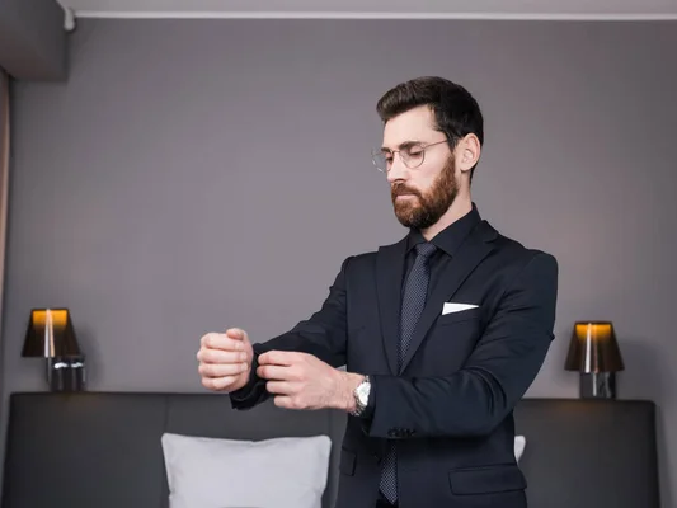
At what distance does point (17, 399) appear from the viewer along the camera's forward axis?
3.85 metres

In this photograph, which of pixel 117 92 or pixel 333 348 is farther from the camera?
pixel 117 92

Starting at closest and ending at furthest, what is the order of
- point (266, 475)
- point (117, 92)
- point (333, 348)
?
point (333, 348)
point (266, 475)
point (117, 92)

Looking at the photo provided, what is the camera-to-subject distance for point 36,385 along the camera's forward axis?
4.06 metres

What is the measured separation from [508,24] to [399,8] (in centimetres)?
51

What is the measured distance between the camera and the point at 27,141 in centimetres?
413

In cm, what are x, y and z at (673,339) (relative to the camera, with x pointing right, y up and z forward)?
(145, -37, 406)

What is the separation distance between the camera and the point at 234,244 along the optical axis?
13.4 feet

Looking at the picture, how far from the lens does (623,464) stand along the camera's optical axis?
3.74 metres

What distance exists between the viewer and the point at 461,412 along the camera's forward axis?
1.54 meters

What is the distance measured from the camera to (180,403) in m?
3.84

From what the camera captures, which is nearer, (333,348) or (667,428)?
(333,348)

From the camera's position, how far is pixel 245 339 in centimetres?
156

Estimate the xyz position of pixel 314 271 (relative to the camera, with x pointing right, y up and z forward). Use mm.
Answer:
(-105, -75, 4089)

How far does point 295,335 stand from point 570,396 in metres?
2.46

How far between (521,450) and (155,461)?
146 cm

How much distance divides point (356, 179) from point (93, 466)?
1.63 metres

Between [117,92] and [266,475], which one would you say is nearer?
[266,475]

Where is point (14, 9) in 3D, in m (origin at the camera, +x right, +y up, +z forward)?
(-1.18, 0.89, 3.41)

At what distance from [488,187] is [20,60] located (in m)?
2.05

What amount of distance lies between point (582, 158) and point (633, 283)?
0.59 m

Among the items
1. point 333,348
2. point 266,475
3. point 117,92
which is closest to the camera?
point 333,348

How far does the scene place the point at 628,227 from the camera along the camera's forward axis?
13.4ft
